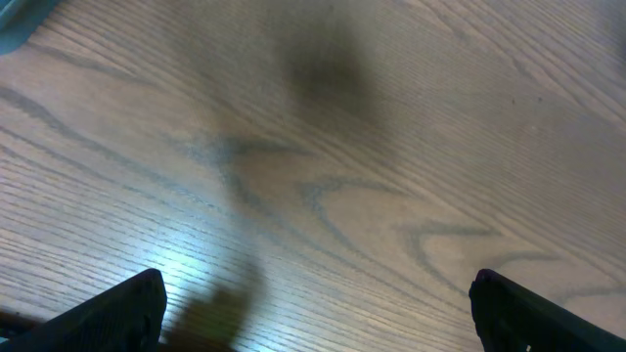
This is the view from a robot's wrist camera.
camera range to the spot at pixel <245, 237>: 27 cm.
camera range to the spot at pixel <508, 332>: 8 cm.
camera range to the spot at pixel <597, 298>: 36 cm.
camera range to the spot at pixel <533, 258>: 34 cm.
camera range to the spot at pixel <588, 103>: 37 cm.
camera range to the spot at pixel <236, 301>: 27 cm.
